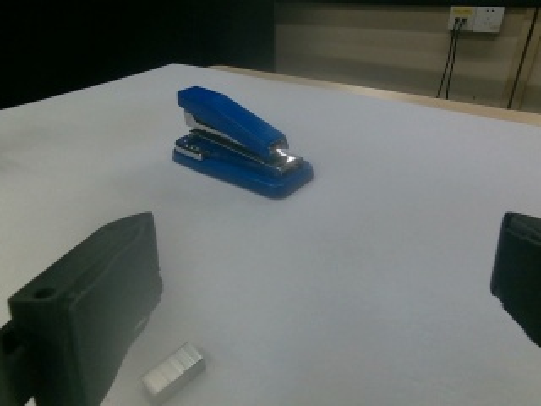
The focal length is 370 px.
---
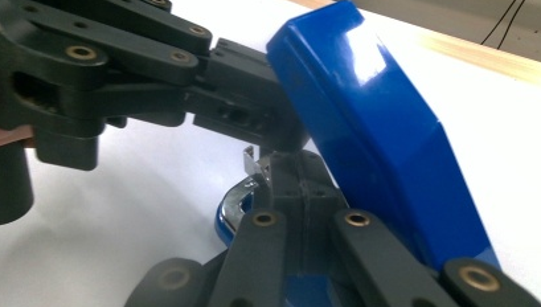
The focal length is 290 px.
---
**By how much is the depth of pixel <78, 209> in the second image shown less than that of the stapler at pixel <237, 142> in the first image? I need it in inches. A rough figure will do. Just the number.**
6

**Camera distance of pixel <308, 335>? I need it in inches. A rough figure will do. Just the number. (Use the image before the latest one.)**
7

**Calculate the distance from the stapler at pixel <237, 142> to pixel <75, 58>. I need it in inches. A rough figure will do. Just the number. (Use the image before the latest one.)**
29

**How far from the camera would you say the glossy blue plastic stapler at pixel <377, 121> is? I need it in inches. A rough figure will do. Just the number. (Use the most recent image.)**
3

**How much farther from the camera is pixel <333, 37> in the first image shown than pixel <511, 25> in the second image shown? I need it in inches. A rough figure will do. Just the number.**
19

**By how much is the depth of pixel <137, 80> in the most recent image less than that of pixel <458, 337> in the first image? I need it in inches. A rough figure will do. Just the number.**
4

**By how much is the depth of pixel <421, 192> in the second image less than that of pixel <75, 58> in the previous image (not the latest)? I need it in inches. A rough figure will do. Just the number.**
31

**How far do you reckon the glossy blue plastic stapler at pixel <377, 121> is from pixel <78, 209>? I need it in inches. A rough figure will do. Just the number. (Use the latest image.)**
6

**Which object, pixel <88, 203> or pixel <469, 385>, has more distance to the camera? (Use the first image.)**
pixel <88, 203>

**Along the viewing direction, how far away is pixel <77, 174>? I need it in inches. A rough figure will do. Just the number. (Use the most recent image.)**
7

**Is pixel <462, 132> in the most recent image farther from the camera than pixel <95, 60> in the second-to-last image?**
no

